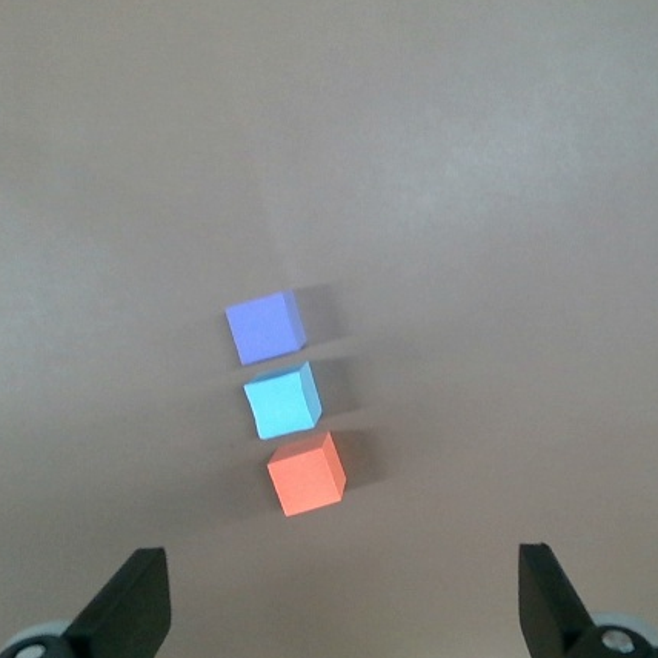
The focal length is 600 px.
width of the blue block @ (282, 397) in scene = 7.0 cm
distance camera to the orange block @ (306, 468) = 61.7 cm
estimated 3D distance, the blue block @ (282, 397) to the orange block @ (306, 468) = 7.9 cm
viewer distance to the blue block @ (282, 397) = 60.4 cm
